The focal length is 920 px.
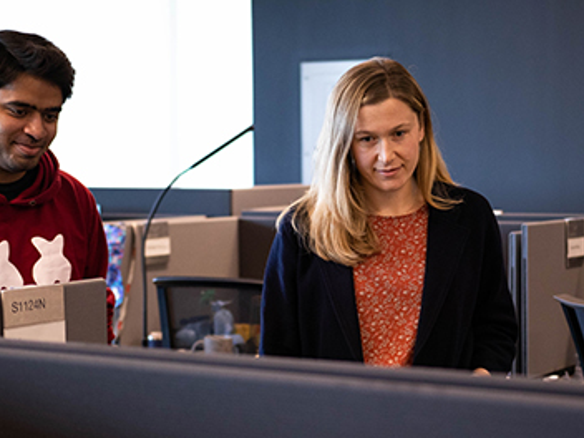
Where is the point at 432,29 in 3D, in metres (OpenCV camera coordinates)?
(0.79, -1.07, 5.17)

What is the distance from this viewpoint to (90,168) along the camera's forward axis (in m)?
7.53

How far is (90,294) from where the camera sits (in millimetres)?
1371

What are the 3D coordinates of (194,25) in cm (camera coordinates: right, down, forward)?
(-83, -167, 812)

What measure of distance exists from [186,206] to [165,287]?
4.09 feet

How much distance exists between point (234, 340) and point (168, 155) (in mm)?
5419

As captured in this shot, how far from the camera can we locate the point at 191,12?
26.6 feet

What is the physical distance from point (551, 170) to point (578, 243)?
1952 millimetres

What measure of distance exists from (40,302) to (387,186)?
25.2 inches

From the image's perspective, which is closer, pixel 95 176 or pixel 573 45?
pixel 573 45

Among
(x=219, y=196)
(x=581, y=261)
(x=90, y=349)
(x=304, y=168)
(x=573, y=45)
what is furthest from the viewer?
(x=304, y=168)

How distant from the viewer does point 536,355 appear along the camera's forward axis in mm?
2871

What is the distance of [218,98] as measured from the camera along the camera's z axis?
326 inches

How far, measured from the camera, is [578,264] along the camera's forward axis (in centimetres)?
295

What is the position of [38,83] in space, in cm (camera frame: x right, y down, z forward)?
(-44, -23, 164)

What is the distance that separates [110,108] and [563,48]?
13.3ft

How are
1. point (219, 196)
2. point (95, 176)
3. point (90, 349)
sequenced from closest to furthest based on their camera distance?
point (90, 349), point (219, 196), point (95, 176)

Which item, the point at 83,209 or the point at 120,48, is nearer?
the point at 83,209

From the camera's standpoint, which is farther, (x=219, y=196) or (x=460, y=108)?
(x=460, y=108)

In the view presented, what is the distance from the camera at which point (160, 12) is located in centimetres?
788

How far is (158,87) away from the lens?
7.94 metres

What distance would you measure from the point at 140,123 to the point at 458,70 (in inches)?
139

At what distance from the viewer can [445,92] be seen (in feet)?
16.8
